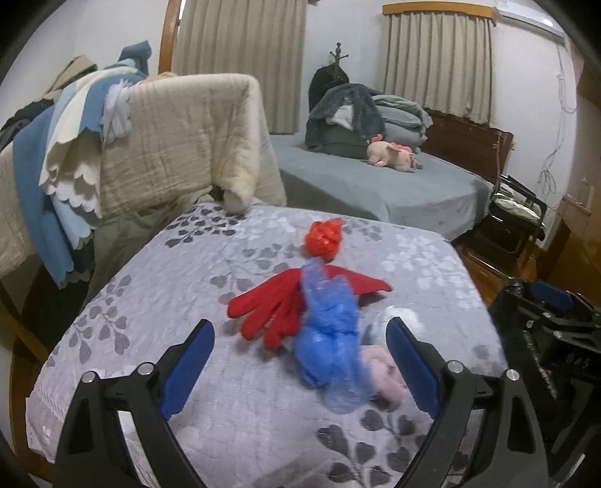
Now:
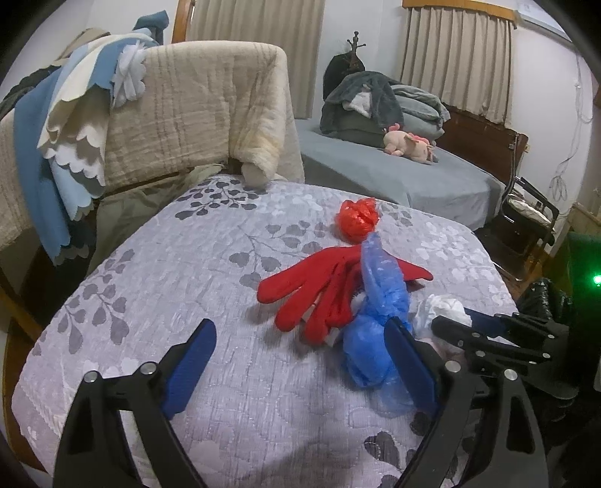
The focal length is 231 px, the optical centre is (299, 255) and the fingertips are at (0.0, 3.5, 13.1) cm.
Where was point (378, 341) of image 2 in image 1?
[319, 347]
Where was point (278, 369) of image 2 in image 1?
[247, 371]
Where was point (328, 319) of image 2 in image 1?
[282, 330]
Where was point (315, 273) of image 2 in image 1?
[271, 292]
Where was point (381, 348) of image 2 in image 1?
[321, 353]
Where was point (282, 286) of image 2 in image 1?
[246, 304]
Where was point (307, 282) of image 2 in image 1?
[265, 300]
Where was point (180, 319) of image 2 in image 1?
[170, 332]
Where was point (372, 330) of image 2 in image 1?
[313, 338]
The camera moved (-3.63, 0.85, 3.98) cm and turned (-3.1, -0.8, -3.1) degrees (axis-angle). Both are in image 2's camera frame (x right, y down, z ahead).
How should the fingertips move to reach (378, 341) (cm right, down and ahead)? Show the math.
Match in image 1: (319, 347)
Lens distortion: too large to triangulate
Depth ≈ 13.7 cm
Right of the camera ≈ 5.2 cm
Down from the camera ≈ 5.6 cm
Offset = (right, down, depth) − fingertips = (5.2, 5.6, 13.7) − (0.0, 3.5, 13.1) = (5.2, 2.1, 0.6) cm
If I closed now, would that point be between the fingertips? no
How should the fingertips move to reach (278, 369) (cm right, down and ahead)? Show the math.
Match in image 1: (247, 371)
Lens distortion: too large to triangulate
Depth ≈ 16.0 cm
Right of the camera ≈ -1.6 cm
Down from the camera ≈ 8.7 cm
Offset = (right, down, depth) − fingertips = (-1.6, 8.7, 16.0) − (0.0, 3.5, 13.1) = (-1.6, 5.2, 2.9) cm
If I closed now, would that point be between the fingertips? no
